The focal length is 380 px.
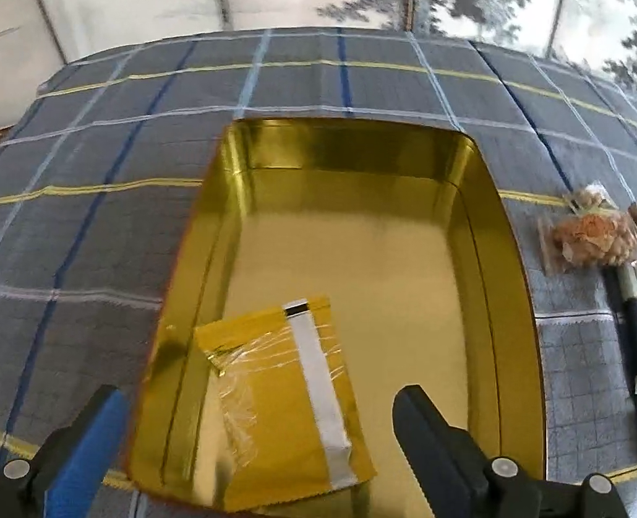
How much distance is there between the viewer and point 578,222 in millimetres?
238

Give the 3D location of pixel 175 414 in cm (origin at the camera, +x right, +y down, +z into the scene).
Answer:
(-7.1, 7.9, 17.1)

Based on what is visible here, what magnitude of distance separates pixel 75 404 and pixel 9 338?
85mm

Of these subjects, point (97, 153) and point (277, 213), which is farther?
point (97, 153)

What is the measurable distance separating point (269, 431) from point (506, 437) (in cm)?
12.1

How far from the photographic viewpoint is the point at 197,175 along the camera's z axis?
288 millimetres

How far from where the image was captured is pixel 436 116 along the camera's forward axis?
344 mm

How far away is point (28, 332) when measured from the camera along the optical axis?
0.201 meters

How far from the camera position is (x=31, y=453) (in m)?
0.153

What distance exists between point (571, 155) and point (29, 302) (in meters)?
0.505

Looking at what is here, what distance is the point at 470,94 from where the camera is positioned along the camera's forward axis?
37.9 cm

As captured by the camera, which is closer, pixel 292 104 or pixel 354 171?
pixel 354 171

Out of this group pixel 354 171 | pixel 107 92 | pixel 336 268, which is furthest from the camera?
pixel 107 92

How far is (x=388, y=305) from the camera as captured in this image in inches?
8.72

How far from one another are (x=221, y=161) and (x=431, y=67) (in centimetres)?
32.4

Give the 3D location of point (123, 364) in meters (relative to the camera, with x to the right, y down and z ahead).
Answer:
(-0.111, 0.060, 0.192)

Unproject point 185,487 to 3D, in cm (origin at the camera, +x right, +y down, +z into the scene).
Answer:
(-6.2, 11.3, 15.5)

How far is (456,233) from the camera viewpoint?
0.839ft

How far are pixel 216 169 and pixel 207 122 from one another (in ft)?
0.453

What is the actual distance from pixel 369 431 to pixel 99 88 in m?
0.497

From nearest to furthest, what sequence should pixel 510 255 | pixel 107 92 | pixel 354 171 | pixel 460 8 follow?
pixel 510 255 → pixel 354 171 → pixel 107 92 → pixel 460 8

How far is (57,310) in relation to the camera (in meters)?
0.212

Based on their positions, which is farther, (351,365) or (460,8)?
(460,8)
